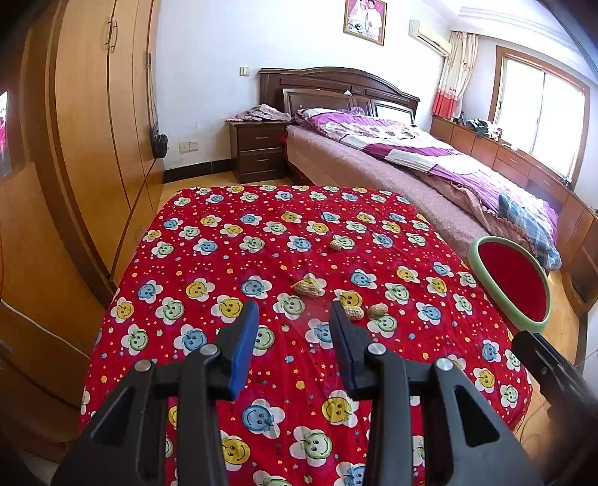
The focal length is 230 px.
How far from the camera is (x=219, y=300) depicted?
26.0cm

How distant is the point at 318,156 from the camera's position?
4.453ft

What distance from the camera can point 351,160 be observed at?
1121mm

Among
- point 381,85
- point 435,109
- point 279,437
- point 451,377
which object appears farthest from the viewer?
point 435,109

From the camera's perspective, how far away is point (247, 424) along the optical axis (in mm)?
154

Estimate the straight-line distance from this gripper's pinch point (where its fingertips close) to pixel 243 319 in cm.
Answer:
4.0

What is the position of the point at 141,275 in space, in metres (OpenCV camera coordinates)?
(-0.222, 0.040, 0.274)

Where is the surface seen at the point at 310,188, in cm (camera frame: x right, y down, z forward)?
(3.1, -13.6, 51.5)

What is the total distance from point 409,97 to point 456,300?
3.041 metres

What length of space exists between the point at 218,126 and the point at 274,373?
6.690 feet

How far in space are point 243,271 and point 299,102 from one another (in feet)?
6.447

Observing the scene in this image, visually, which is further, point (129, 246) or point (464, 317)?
point (129, 246)

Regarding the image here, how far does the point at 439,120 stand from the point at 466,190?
2.800 m

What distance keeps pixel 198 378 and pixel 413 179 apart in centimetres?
114.3

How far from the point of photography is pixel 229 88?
155.2cm

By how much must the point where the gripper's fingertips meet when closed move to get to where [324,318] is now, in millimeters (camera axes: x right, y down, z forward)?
(32, 46, 120)

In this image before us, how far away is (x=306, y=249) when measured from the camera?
13.63 inches

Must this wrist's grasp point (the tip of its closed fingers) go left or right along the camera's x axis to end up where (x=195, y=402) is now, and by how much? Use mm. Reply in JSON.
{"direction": "left", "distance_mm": 29}

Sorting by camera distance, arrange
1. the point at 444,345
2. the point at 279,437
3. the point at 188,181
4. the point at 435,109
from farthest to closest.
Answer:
the point at 435,109, the point at 188,181, the point at 444,345, the point at 279,437

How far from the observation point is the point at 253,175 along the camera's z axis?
71.12 inches

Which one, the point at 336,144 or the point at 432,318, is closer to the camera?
the point at 432,318

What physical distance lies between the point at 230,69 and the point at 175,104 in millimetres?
545

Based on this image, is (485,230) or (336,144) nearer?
(485,230)

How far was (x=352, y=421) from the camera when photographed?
15.8cm

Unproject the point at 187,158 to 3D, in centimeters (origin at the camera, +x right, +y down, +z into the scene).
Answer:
(-97.0, -79.0, 177.6)

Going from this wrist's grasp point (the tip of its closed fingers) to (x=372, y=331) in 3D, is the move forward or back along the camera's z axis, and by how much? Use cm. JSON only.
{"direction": "forward", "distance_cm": 10.6}

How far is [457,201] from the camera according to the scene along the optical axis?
767mm
